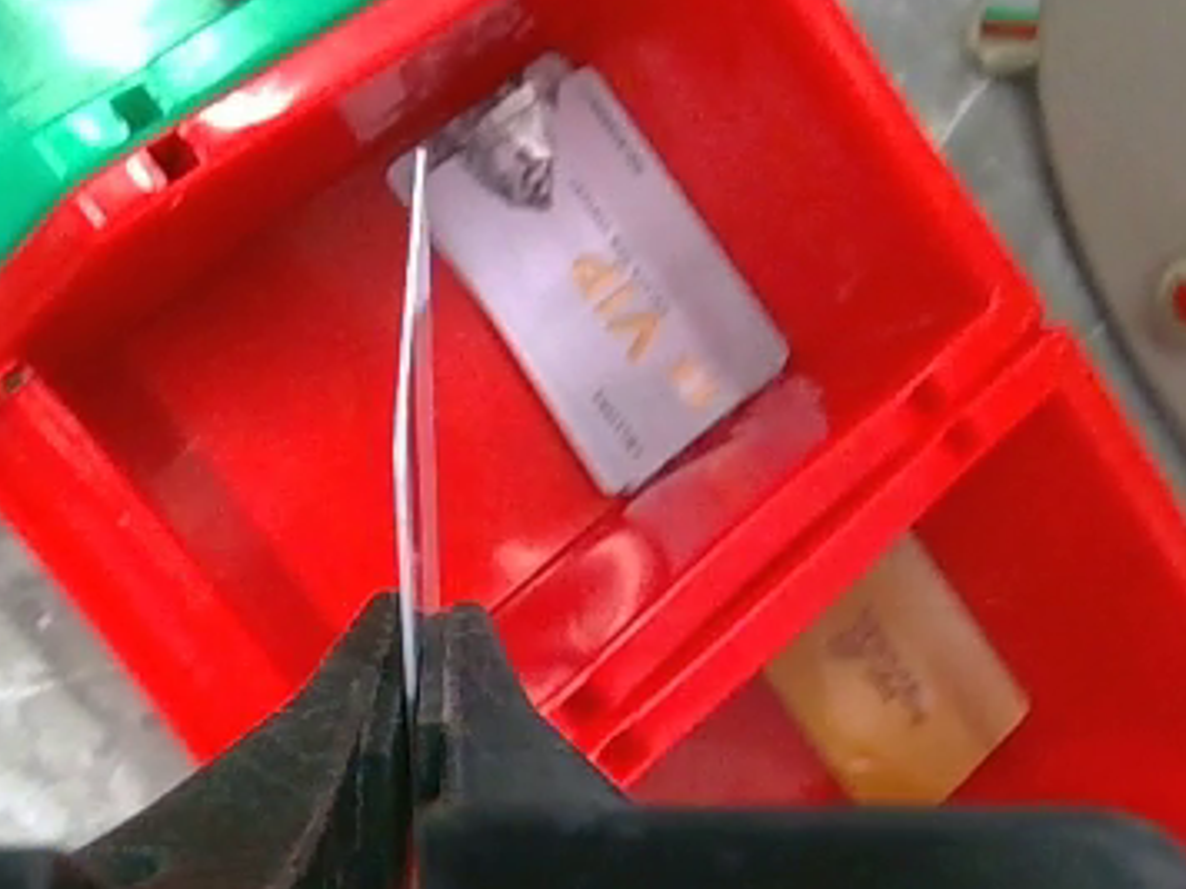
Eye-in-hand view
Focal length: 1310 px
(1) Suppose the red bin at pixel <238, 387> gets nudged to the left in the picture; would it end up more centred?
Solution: No
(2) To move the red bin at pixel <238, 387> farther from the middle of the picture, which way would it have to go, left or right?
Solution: Left
